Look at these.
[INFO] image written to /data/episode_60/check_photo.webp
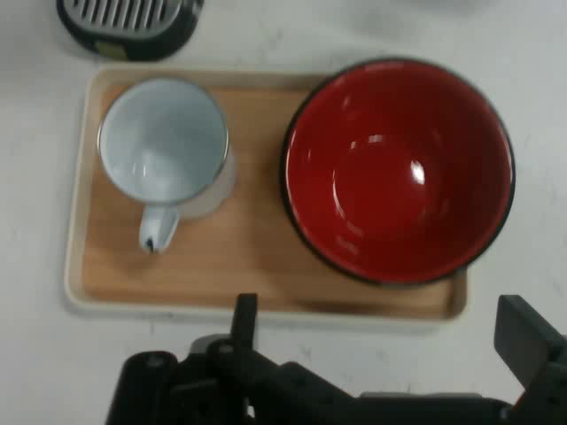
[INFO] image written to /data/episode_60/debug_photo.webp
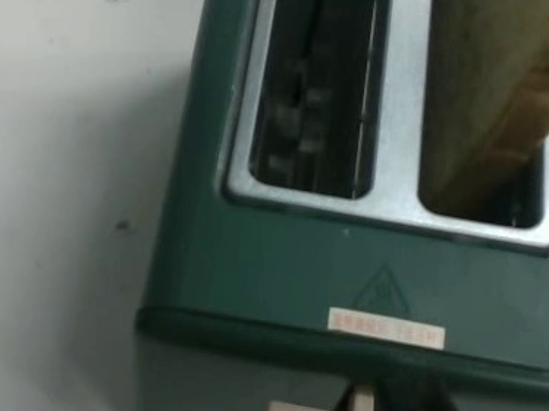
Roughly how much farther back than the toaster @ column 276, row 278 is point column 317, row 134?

Approximately 4.5 inches.

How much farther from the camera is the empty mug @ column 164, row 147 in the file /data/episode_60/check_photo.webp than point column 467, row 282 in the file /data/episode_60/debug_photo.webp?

5.8 inches.

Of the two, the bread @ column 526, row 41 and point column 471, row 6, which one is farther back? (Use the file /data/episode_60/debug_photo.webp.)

Point column 471, row 6.

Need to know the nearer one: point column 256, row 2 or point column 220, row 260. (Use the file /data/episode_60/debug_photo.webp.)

Point column 220, row 260.

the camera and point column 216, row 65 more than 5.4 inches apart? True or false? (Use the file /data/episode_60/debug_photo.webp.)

True.

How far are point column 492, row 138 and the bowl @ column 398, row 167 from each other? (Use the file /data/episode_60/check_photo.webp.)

Approximately 2.8 inches.

